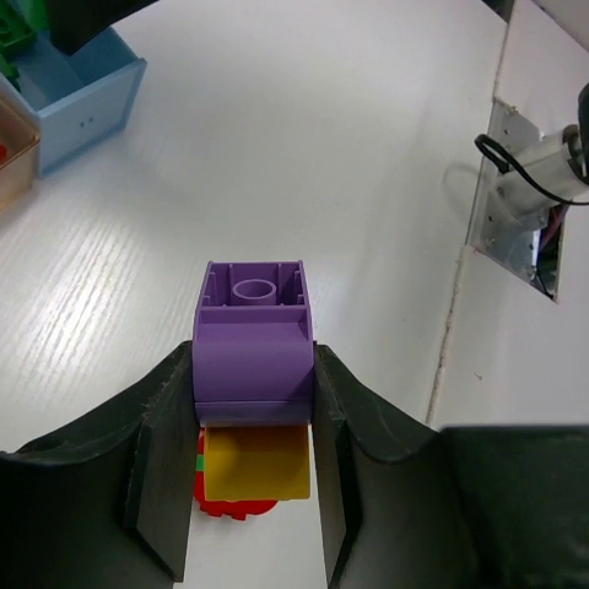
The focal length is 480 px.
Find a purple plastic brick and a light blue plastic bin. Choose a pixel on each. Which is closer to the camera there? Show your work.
Purple plastic brick: at (253, 352), depth ~ 12.5 cm
Light blue plastic bin: at (79, 97), depth ~ 26.0 cm
Comparison: 12.5 < 26.0
Closer to the camera: purple plastic brick
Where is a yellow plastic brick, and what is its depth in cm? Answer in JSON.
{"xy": [253, 463], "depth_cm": 14.0}
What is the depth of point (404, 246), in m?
0.436
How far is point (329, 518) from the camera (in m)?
0.095
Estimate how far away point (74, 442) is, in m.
0.075
